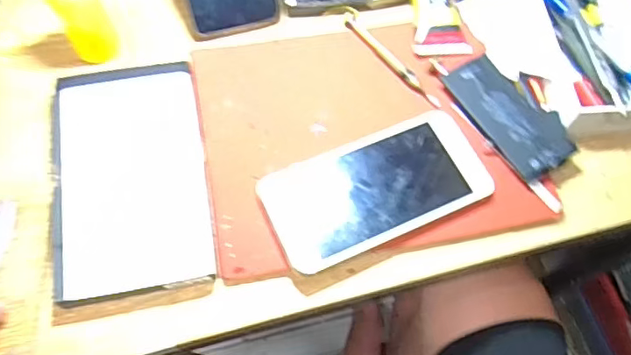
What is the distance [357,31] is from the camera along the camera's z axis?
1.502 feet

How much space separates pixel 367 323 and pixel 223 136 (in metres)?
0.56

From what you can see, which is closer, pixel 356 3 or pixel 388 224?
pixel 388 224

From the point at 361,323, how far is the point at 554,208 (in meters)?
0.55

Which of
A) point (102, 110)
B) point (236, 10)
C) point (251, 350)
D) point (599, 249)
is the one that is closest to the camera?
point (236, 10)

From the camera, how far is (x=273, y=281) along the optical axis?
14.76 inches

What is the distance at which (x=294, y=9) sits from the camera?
1.569 ft

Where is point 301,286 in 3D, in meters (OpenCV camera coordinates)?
(-0.009, 0.074, 0.372)

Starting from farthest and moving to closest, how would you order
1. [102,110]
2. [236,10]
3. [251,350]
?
1. [251,350]
2. [102,110]
3. [236,10]

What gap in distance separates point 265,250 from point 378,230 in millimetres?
79

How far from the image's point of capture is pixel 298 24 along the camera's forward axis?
1.539ft

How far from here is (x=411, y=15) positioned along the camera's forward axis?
1.505ft

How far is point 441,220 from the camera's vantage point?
39.1 cm

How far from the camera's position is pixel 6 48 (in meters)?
0.46

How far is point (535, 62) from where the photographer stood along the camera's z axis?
1.430 ft

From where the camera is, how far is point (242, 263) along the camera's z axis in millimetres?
374

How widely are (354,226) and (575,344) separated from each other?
86.4cm

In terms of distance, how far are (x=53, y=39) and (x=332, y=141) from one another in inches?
9.90

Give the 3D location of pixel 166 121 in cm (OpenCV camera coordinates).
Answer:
(-14.3, -5.4, 53.2)

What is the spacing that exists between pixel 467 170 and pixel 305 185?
0.393 feet

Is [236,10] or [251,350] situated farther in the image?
[251,350]

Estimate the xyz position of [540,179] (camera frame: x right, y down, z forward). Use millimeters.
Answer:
(168, 1, 403)

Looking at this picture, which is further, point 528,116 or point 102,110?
point 102,110
